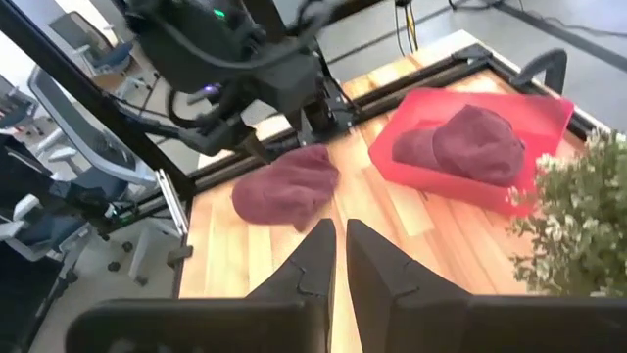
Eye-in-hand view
Q1. Width of the hat at [471, 148] greater than 220 millimetres?
A1. No

Q2. From the camera, how far is the hat at [471, 148]? A rough figure will do. Write numbers in words.
A2. Four hundred forty-four millimetres

